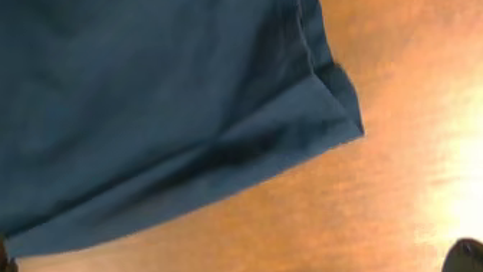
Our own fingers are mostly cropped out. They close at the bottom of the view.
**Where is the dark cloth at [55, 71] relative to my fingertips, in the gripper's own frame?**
Left by 10.8cm, down by 3.9cm and forward by 19.7cm.

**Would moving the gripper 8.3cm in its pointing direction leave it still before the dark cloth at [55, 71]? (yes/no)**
Yes.

